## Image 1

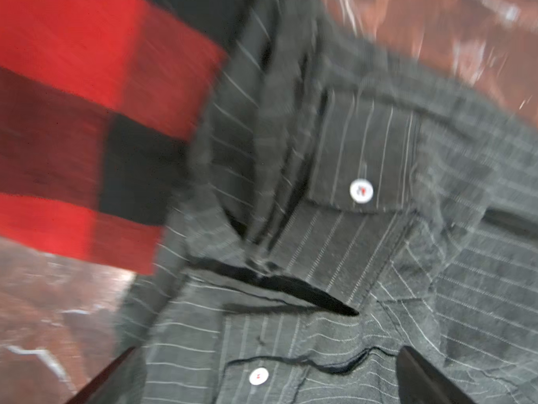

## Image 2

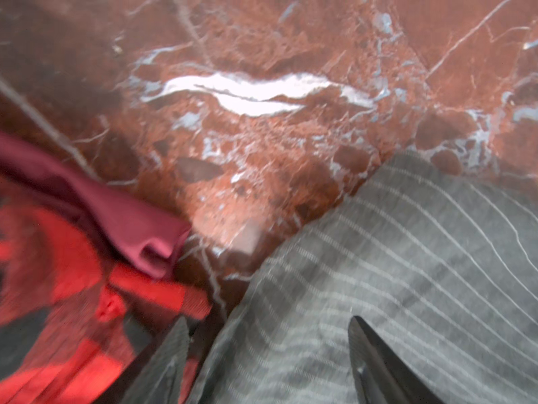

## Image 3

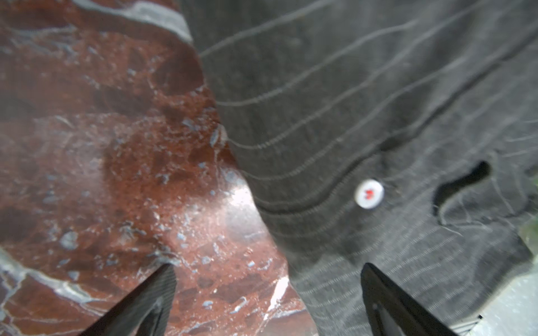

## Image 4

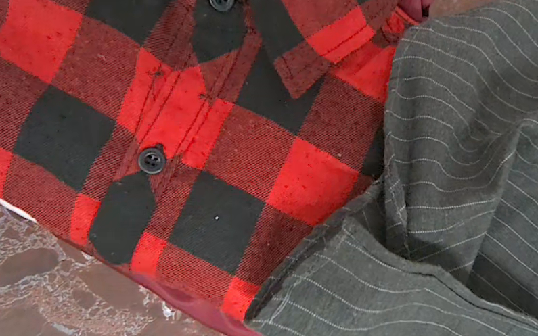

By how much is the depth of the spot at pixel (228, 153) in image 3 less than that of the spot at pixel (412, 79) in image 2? 3.1 cm
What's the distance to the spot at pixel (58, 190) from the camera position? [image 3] 7.1 cm
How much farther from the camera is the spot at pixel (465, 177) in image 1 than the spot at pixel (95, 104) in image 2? 3.3 cm
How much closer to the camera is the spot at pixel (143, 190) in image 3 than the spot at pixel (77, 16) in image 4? 17.4 cm
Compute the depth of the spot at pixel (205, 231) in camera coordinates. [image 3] 10.0 cm
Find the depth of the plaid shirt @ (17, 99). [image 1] 8.7 cm
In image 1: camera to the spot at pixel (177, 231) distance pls 14.7 cm
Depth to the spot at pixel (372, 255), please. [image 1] 14.1 cm
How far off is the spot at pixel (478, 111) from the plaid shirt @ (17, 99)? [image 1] 22.3 cm
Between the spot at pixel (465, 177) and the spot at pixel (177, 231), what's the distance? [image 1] 16.9 cm
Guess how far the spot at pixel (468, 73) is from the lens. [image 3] 7.5 cm
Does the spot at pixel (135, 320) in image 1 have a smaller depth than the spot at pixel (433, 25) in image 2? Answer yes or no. no
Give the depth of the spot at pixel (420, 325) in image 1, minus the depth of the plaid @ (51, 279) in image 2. 7.6 cm
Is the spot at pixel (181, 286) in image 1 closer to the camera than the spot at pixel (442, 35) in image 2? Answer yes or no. no
